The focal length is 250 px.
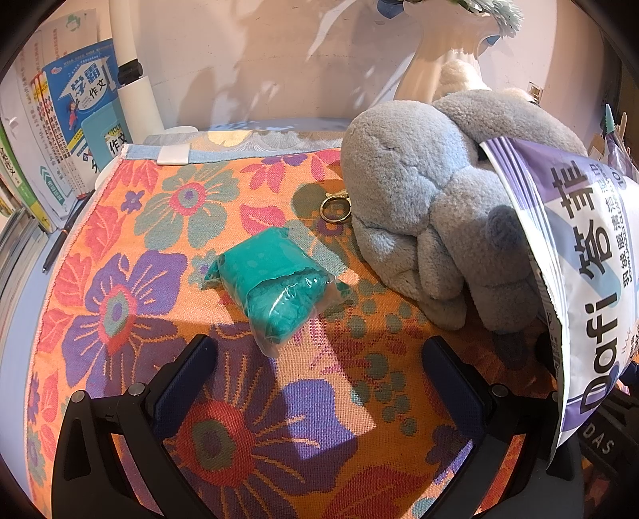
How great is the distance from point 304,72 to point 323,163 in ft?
0.629

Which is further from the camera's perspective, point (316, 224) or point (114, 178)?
point (114, 178)

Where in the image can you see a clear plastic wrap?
[276,284]

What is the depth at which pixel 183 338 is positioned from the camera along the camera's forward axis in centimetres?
10.7

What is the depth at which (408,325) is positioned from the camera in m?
0.113

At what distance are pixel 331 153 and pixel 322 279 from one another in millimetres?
132

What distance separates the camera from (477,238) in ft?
0.244

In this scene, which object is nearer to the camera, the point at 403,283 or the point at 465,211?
the point at 465,211

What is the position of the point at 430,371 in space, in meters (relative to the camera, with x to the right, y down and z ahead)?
(0.051, 0.046, 0.094)

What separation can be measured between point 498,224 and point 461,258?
0.068 ft

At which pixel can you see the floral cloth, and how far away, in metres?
[160,248], 0.141 metres

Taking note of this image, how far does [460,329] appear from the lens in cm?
11.1

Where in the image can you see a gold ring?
(336,208)

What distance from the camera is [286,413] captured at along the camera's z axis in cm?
8.9

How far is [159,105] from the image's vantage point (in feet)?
0.846

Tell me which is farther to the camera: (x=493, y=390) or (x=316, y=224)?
(x=316, y=224)

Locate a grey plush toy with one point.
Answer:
(435,208)

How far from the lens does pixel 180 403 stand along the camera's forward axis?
7.0 centimetres

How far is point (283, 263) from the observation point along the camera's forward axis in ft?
0.328

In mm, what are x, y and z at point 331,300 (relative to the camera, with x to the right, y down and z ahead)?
(7, 15, 115)
